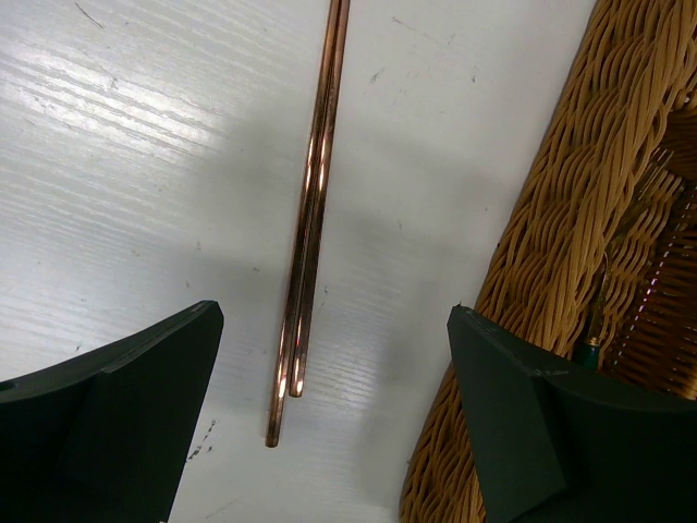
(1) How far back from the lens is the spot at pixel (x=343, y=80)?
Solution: 191 mm
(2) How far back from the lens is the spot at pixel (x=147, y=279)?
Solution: 188 mm
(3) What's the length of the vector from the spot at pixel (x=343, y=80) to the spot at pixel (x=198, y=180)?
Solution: 78 mm
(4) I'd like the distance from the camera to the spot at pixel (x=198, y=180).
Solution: 184 mm
